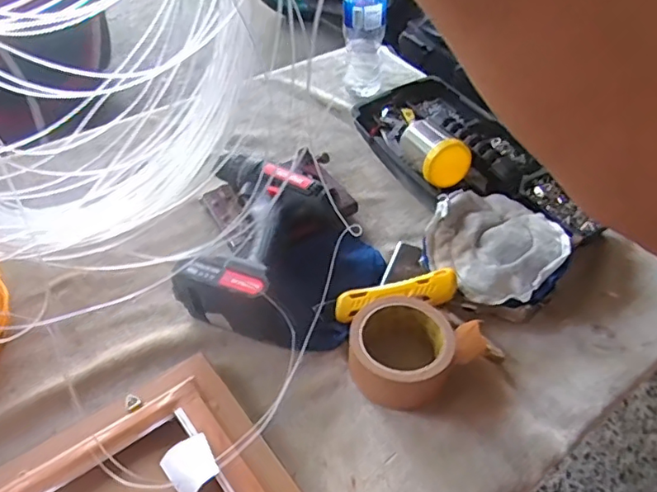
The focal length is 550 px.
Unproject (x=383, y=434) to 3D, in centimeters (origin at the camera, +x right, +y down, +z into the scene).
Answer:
(5.0, 17.2, 50.6)

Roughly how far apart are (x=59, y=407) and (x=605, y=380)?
1.724 ft

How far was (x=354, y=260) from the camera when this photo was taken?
24.94 inches

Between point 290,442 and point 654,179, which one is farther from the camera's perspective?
point 290,442

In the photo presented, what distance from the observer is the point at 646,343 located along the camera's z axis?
1.911ft

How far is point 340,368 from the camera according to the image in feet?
1.810

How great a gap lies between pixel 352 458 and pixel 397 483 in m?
0.043

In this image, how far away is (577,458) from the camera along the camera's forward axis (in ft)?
4.163

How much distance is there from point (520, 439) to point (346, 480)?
160 mm

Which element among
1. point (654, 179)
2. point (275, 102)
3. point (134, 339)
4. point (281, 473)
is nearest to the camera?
point (654, 179)

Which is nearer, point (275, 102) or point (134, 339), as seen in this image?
point (134, 339)

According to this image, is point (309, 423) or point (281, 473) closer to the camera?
point (281, 473)

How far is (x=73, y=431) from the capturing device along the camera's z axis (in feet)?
1.620

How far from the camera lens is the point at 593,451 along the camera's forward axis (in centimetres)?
128.5

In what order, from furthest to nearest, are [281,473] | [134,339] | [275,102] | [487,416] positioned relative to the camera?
[275,102] → [134,339] → [487,416] → [281,473]

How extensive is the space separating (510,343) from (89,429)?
0.415m

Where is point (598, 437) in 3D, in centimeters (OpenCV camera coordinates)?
(63.7, 45.2, 130.3)

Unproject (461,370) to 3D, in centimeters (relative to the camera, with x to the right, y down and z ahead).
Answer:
(13.1, 12.2, 54.5)

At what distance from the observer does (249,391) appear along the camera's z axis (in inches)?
21.08

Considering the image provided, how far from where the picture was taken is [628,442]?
1.304 metres

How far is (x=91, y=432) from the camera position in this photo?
0.494 meters

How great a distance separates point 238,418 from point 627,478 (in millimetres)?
1125

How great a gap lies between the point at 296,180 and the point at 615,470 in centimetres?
109.3
